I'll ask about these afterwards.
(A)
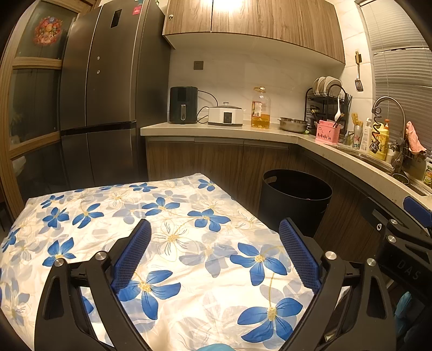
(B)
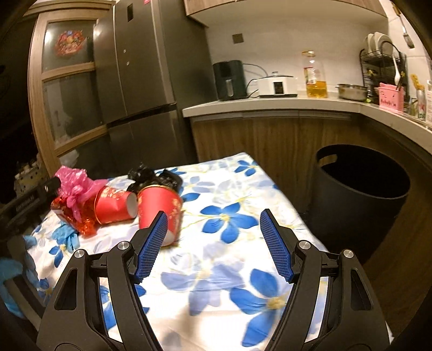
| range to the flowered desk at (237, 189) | 370 mm |
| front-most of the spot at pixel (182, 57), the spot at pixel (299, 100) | The spot at pixel (299, 100) |
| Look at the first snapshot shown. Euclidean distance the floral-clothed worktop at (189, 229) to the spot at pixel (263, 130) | 892 mm |
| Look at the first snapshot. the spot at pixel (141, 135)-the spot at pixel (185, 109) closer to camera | The spot at pixel (141, 135) |
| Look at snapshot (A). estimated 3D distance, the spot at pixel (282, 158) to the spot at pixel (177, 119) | 796 mm |
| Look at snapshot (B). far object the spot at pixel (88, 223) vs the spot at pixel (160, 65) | The spot at pixel (160, 65) |
